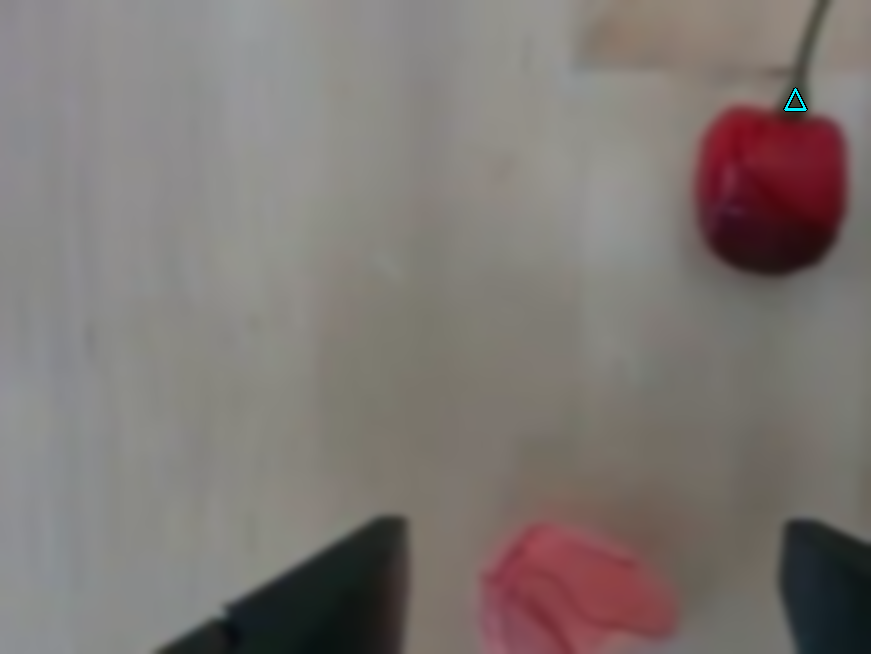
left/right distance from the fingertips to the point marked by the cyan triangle right by 2.9 cm
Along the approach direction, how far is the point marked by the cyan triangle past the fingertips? 2.8 cm
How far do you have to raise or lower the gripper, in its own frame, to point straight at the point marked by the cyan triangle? up by 5.9 cm
